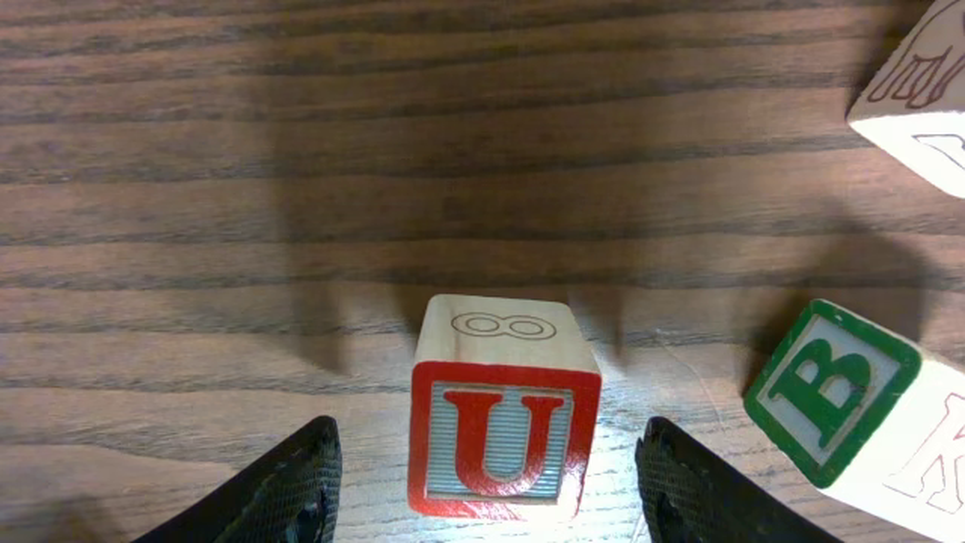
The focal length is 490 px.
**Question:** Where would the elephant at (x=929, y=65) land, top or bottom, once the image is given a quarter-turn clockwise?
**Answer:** Bottom.

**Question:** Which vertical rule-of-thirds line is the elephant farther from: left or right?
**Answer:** Left.

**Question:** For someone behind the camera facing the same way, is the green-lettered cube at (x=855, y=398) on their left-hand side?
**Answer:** No.

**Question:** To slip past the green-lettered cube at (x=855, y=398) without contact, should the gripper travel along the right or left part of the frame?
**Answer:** Left.

